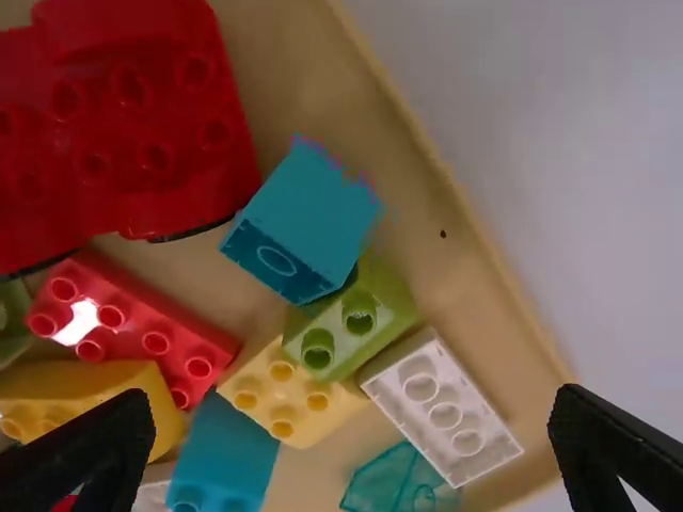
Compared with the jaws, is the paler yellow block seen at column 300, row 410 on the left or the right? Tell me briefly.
From what I can see, left.
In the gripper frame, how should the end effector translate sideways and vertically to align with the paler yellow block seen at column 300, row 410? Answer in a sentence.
You'd move 0.017 metres left and 0.034 metres down.
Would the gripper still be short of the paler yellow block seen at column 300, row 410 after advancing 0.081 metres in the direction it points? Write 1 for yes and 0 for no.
0
